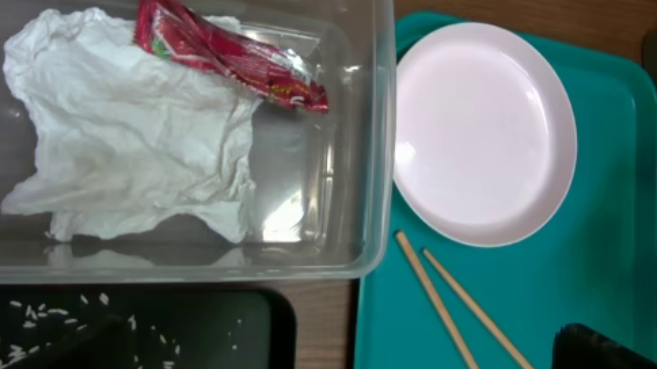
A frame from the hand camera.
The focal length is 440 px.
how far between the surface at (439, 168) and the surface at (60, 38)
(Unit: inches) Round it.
11

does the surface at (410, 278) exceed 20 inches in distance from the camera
nope

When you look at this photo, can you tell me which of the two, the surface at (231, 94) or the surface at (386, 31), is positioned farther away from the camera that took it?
surface at (231, 94)

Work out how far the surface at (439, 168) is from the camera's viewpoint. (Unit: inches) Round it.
14

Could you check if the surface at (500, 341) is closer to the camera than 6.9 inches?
nope

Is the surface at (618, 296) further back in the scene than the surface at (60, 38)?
yep

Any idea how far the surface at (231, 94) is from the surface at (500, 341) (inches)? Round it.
12

